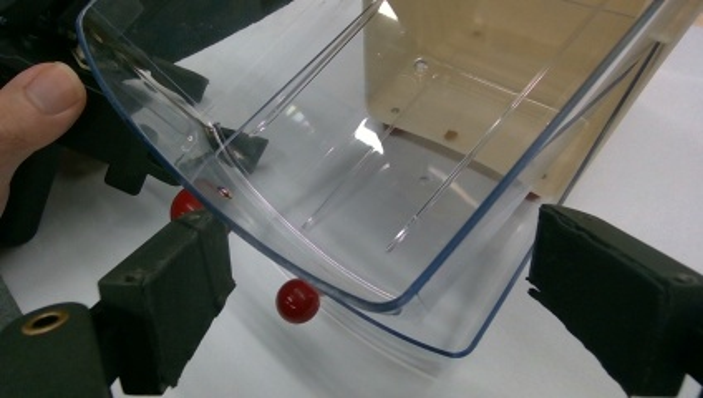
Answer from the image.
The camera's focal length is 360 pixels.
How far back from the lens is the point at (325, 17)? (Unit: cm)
34.9 cm
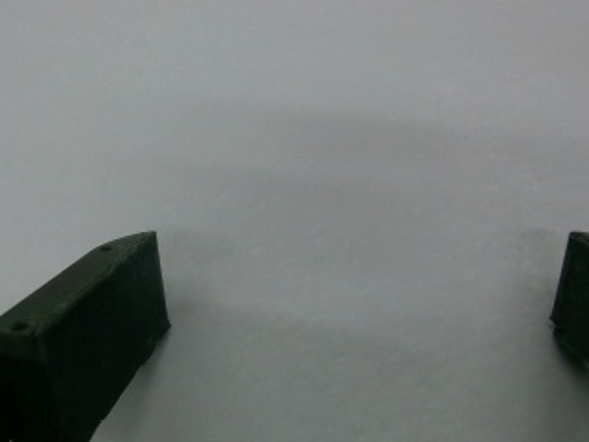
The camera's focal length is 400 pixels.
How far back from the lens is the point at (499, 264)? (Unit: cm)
10.9 cm
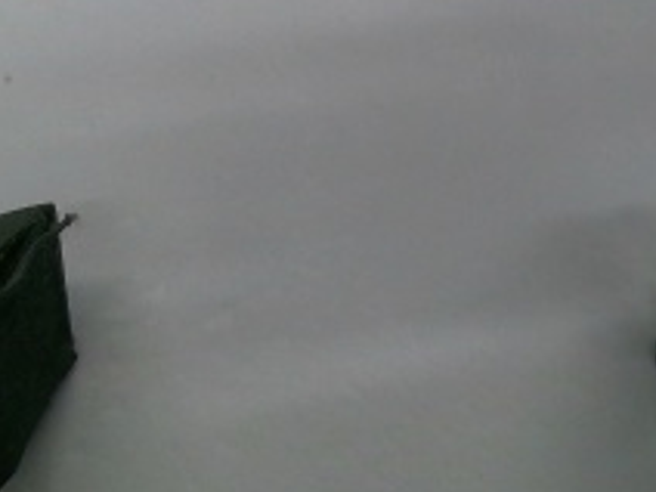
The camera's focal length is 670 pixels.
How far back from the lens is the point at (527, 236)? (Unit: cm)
11.1 cm
